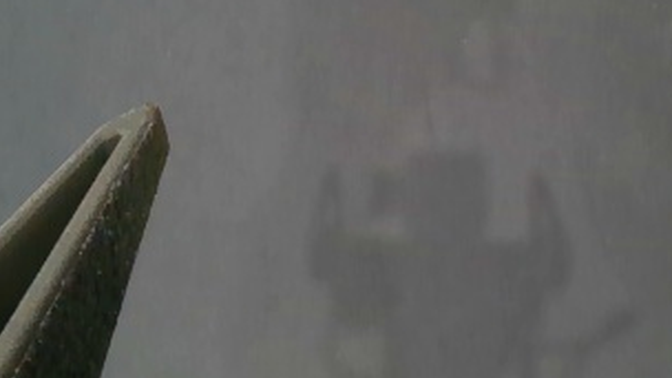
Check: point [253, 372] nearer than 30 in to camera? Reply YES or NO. YES.
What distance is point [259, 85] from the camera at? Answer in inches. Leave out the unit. 15
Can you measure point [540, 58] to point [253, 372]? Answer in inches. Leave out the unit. 9
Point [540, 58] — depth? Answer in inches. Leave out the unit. 14
